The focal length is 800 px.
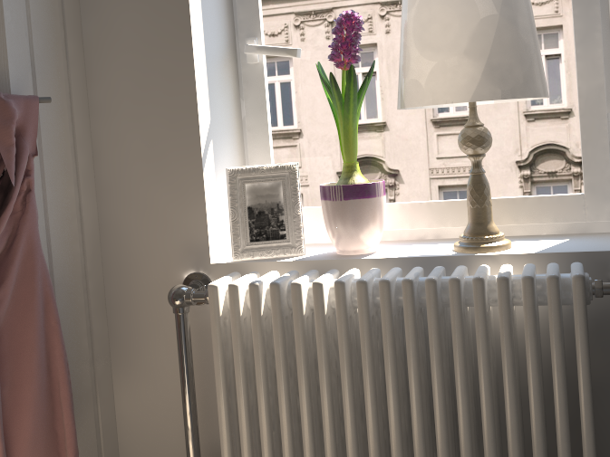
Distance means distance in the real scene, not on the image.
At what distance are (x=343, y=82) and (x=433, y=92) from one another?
0.95 ft

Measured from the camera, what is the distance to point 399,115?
78.5 inches

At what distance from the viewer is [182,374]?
73.5 inches

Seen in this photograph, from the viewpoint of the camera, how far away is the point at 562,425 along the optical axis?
5.13 ft

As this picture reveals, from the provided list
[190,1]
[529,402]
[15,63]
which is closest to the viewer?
[529,402]

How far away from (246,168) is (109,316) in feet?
1.67

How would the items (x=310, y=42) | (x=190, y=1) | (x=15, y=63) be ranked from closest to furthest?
1. (x=15, y=63)
2. (x=190, y=1)
3. (x=310, y=42)

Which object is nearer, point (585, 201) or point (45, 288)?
point (45, 288)

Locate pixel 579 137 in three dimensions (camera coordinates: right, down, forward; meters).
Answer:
(0.66, -0.22, 1.87)

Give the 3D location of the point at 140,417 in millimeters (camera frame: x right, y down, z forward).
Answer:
(-403, 464, 2043)

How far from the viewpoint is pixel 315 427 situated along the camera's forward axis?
1767 mm

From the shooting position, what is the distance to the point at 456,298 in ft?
5.23

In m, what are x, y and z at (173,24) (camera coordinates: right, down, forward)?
(-0.31, -0.48, 1.88)

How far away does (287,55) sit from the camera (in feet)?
6.57

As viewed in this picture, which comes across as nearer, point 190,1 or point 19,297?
point 19,297

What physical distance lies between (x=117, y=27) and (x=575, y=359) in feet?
4.26

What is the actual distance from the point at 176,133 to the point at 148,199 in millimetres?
178

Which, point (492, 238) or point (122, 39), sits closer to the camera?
point (492, 238)

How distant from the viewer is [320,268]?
6.06 ft

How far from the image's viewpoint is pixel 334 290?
5.49 feet

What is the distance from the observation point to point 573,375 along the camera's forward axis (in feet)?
5.59

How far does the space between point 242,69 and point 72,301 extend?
2.37 feet

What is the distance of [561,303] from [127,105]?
3.61 ft
